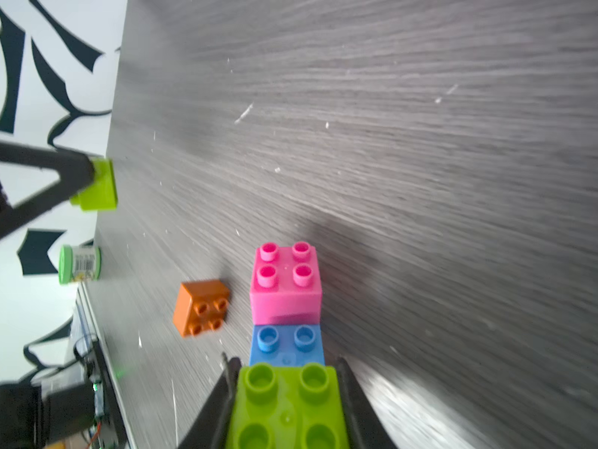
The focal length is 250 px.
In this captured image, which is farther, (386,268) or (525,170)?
(386,268)

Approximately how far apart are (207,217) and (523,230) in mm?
215

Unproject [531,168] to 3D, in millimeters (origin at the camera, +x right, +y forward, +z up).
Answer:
(79, 86, 17)

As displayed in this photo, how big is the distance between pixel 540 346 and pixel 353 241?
2.94 inches

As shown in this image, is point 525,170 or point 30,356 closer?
point 525,170

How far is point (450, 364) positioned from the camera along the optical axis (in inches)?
3.86

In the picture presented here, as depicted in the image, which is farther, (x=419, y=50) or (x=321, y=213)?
(x=321, y=213)

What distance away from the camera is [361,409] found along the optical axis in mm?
66

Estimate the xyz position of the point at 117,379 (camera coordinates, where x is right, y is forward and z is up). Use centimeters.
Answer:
(-28.1, 38.4, -22.3)

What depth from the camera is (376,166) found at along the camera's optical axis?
0.122 m

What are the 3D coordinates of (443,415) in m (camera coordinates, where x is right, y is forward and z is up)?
(0.057, 0.099, -0.070)

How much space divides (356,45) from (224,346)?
0.210m

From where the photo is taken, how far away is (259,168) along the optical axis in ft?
0.598

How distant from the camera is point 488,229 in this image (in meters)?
0.092

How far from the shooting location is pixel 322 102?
0.147 meters

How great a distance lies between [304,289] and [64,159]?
0.160 metres

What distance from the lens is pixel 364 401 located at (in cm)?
7.0

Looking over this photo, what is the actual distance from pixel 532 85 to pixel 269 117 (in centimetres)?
14.0

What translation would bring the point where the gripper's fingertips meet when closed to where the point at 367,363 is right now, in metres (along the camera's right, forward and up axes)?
(0.033, 0.026, -0.011)

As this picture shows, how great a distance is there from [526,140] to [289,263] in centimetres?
9.8

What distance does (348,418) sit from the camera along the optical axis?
64 millimetres

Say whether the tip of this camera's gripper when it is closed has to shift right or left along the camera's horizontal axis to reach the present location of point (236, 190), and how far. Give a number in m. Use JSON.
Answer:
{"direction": "left", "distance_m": 0.050}

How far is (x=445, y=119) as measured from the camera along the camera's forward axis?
10.4 cm

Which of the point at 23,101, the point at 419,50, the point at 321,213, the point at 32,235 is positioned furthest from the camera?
the point at 32,235

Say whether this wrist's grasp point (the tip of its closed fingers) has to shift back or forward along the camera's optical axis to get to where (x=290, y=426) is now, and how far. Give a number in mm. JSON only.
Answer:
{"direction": "back", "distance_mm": 31}

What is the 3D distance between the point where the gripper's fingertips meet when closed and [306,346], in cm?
0.8

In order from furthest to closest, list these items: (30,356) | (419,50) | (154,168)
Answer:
1. (30,356)
2. (154,168)
3. (419,50)
